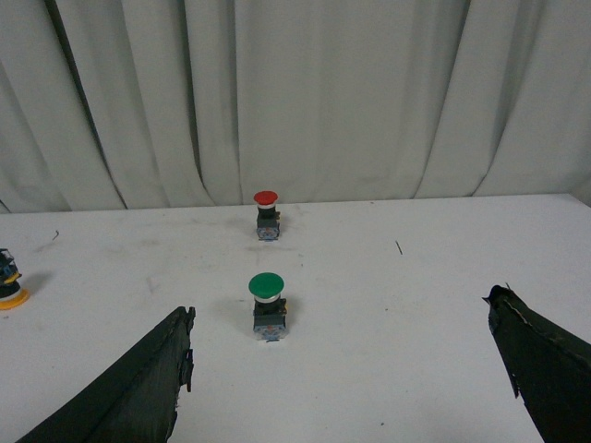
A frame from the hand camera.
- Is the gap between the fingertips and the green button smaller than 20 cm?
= No
